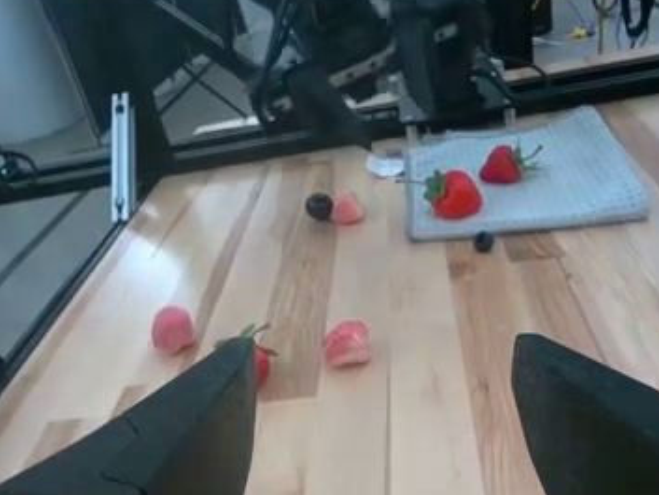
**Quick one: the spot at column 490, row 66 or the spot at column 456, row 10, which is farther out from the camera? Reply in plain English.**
Comparing how far the spot at column 456, row 10 and the spot at column 490, row 66 are from the camera, the farther is the spot at column 490, row 66.

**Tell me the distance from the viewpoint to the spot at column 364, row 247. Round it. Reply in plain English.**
The camera depth at the spot at column 364, row 247 is 49 cm.

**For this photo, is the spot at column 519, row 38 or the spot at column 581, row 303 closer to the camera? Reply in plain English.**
Depth-wise, of the spot at column 519, row 38 and the spot at column 581, row 303, the nearer is the spot at column 581, row 303.

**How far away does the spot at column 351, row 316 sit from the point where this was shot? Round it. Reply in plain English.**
The range from the camera to the spot at column 351, row 316 is 42 cm.

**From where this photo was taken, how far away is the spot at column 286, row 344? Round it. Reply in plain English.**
The distance from the camera to the spot at column 286, row 344 comes out to 41 cm.

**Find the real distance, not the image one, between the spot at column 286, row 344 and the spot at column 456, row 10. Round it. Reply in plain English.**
The 3D distance between the spot at column 286, row 344 and the spot at column 456, row 10 comes to 29 cm.

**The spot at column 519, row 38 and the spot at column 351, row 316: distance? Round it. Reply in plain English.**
The distance from the spot at column 519, row 38 to the spot at column 351, row 316 is 82 cm.

